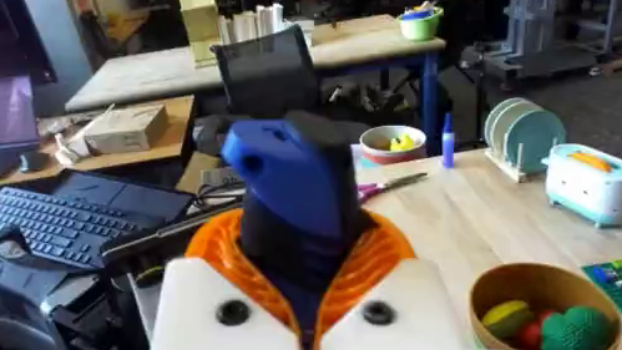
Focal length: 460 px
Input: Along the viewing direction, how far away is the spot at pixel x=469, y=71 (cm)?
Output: 377
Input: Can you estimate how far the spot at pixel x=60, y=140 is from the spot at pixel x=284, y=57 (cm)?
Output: 110
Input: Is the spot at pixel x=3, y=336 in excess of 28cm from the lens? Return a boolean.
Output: True
